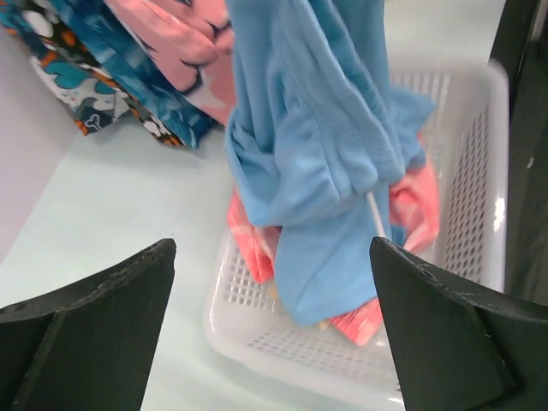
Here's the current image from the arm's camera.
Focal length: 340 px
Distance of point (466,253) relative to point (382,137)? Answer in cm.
20.0 centimeters
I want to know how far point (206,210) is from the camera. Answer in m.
0.519 meters
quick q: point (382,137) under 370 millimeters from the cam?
Yep
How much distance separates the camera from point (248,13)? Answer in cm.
20.7 centimeters
